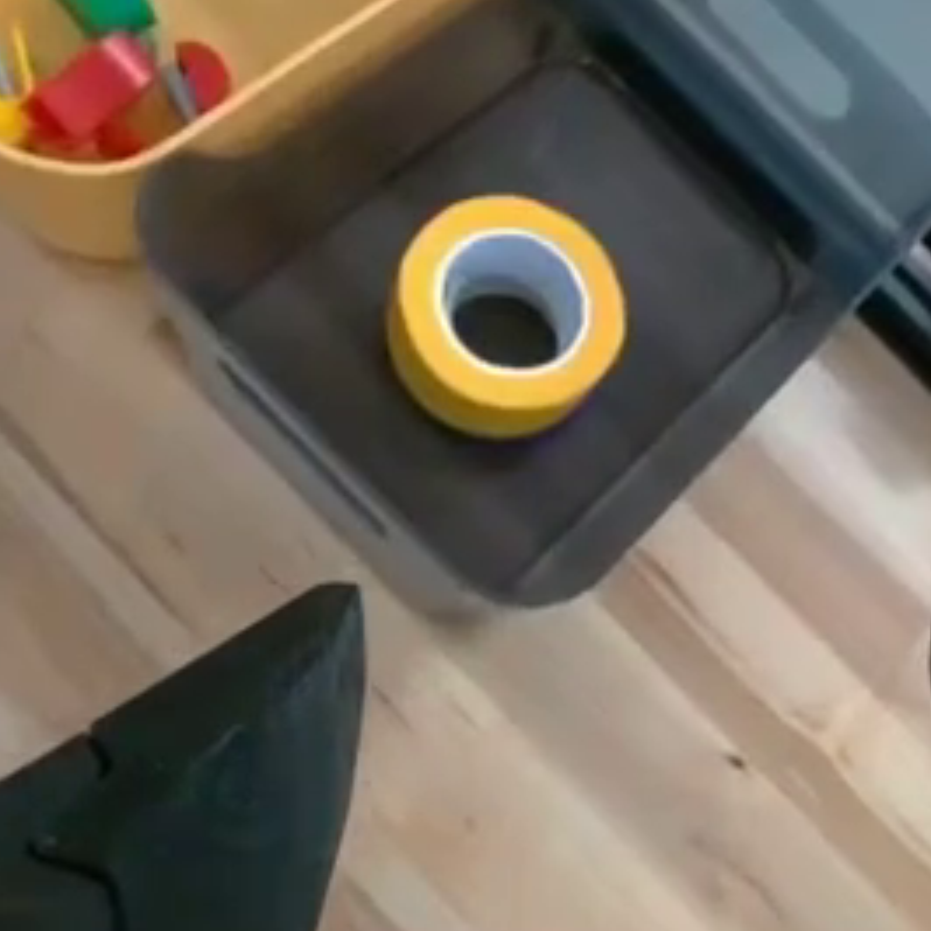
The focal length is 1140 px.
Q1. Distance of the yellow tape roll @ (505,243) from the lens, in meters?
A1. 0.308 meters

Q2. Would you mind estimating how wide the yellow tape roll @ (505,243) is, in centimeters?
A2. 6.5 centimeters

